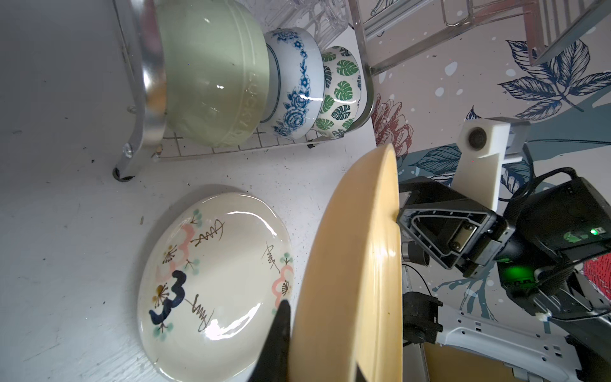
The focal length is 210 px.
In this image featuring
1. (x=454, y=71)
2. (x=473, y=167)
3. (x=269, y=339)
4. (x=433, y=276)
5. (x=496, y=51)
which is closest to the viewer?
(x=269, y=339)

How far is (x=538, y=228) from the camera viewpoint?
0.741 ft

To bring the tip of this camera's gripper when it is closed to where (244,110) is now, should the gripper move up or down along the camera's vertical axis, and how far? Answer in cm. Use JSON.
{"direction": "up", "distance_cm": 10.5}

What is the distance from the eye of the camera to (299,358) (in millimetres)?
61

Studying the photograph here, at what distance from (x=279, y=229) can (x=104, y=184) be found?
20.8 centimetres

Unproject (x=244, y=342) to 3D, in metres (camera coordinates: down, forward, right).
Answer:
(0.183, 0.270, -0.076)

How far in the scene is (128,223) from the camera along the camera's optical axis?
0.686ft

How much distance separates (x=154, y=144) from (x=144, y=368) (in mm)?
207

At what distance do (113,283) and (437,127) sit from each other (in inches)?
31.44

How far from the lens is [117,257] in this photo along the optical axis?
7.90 inches

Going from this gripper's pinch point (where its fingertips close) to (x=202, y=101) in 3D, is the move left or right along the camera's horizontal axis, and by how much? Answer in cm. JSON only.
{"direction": "left", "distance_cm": 6.9}

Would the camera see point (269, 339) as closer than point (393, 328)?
Yes

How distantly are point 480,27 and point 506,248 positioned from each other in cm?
61.3

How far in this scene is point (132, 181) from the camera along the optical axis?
0.216 metres

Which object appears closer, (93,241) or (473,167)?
(93,241)

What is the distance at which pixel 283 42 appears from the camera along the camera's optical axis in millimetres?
211

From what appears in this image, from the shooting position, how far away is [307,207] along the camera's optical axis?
16.37 inches

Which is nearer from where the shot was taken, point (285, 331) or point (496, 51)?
point (285, 331)

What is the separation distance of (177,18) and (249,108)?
2.56 inches

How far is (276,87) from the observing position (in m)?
0.215

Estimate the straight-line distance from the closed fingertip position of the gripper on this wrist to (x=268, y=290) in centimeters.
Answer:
24.2

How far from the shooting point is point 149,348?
0.632ft

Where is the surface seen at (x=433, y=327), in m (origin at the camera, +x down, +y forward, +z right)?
(0.258, 0.420, 0.253)

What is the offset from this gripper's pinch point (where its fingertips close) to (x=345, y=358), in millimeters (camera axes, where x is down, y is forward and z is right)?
(-9, -38, 12)

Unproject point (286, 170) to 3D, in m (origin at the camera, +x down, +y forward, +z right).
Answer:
(-0.027, 0.385, -0.031)

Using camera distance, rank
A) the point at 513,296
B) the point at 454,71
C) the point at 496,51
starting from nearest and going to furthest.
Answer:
the point at 513,296 → the point at 496,51 → the point at 454,71

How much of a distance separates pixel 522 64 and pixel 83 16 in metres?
0.832
